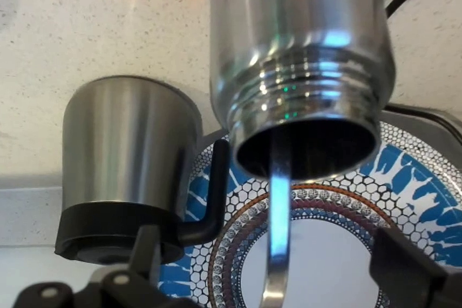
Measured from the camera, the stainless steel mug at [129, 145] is 40 centimetres away.
